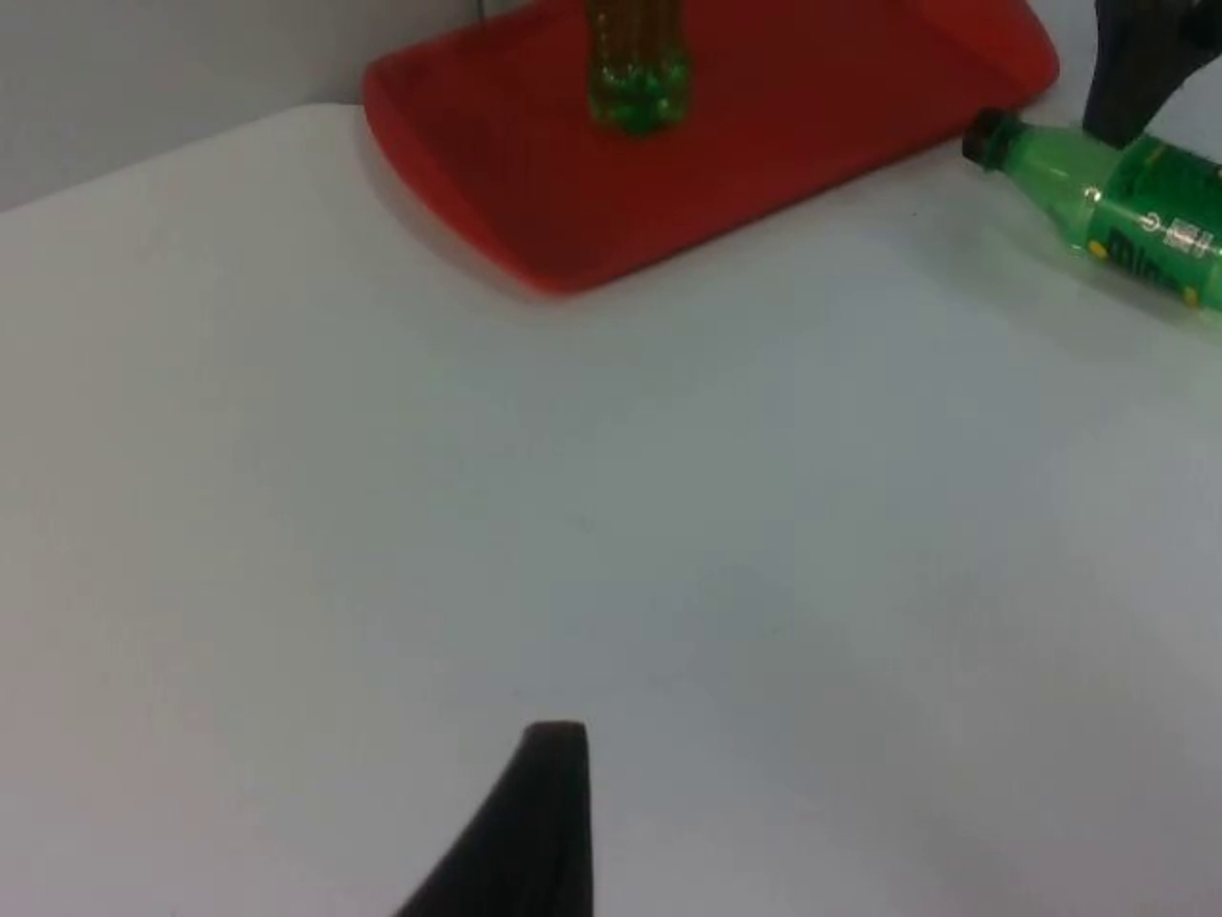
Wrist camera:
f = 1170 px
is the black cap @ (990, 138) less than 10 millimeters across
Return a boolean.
false
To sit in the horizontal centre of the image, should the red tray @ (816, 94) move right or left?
left
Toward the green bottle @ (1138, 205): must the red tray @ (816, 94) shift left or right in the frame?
right
